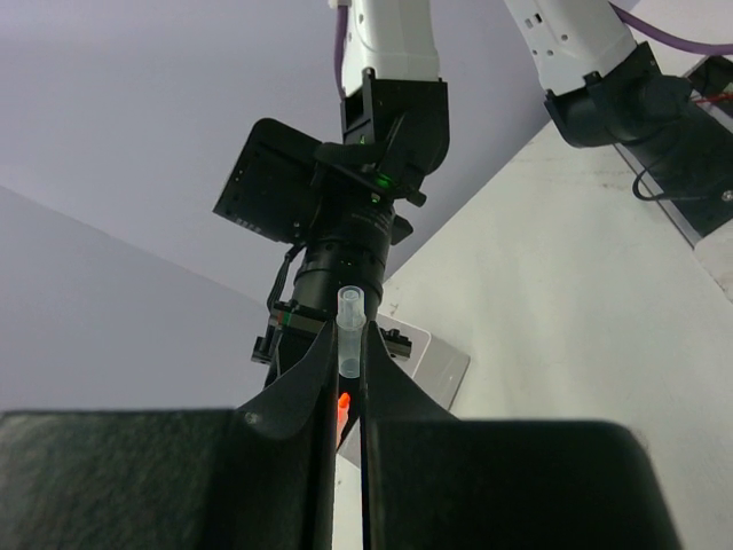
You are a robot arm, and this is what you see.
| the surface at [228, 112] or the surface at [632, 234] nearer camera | the surface at [632, 234] |
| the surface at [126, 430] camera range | 34 millimetres |
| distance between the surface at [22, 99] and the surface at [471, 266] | 786 millimetres |
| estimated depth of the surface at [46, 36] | 666 millimetres |
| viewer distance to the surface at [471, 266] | 681 millimetres |
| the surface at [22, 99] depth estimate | 734 millimetres |
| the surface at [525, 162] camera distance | 685 millimetres |
